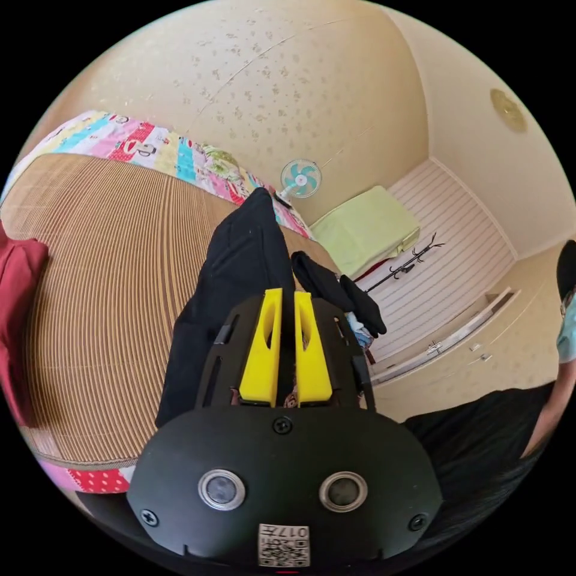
Question: Need depth of the fan near (300,178) from the camera. In cm, please. Just the number.
Answer: 132

Question: If I'm looking through this camera, how far away is the point at (353,231), in cm? Just the number.
Answer: 215

Question: Report the depth value at the point at (402,262). In cm, please. Just the number.
Answer: 219

